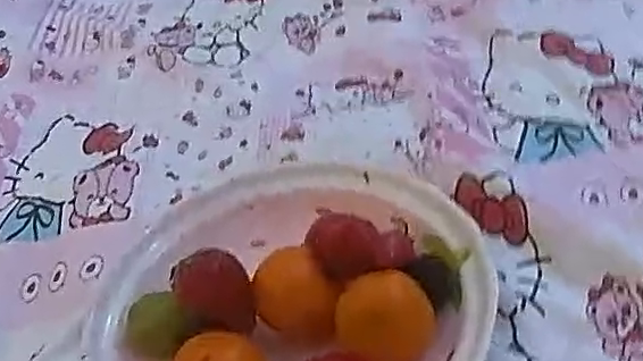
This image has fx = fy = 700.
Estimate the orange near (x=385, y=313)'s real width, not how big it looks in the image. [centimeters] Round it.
about 4 cm
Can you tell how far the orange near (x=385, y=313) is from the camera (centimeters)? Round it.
about 30 cm
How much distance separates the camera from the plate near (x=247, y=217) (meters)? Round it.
about 0.39 m
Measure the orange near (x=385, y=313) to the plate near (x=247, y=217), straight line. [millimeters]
about 126 mm
